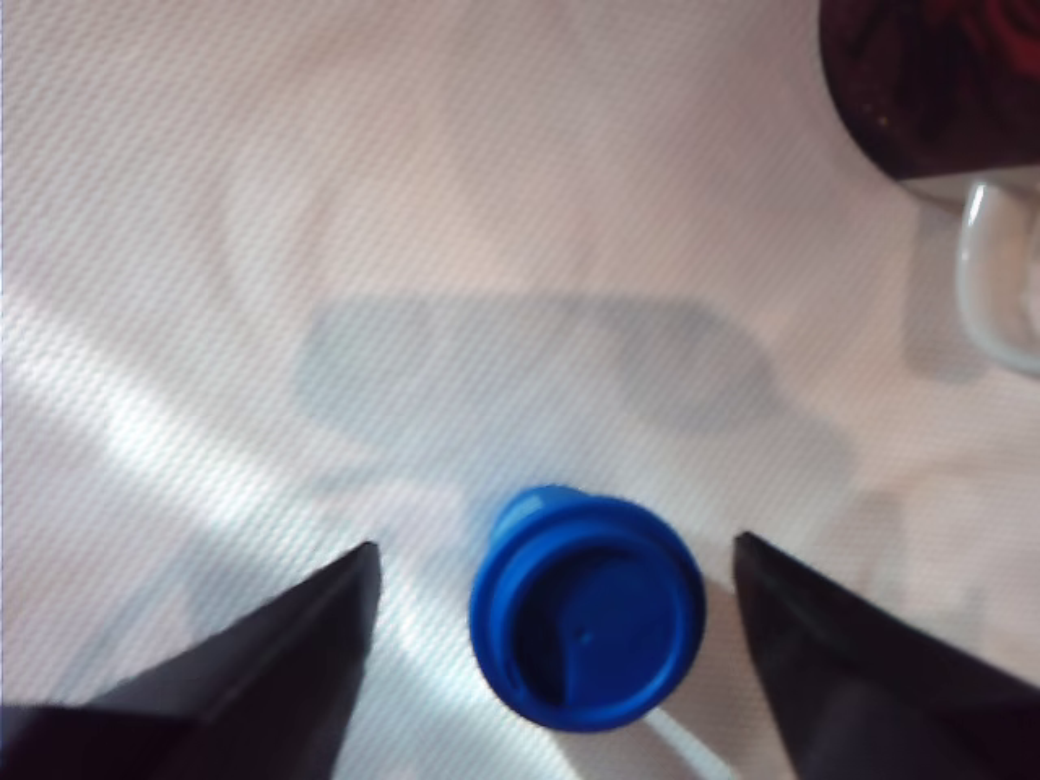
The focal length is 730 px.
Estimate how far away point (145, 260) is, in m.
0.133
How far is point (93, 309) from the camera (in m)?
0.133
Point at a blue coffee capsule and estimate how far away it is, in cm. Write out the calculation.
Location: (585, 610)
Edges: (548, 726), (624, 500)
Size in pixels = √((624 - 548)² + (726 - 500)²) = 238 px
Physical size ≈ 3.3 cm
Distance = focal length · physical size / size in pixels = 730 · 3.3 / 238 = 10.1 cm
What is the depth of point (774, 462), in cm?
15.9
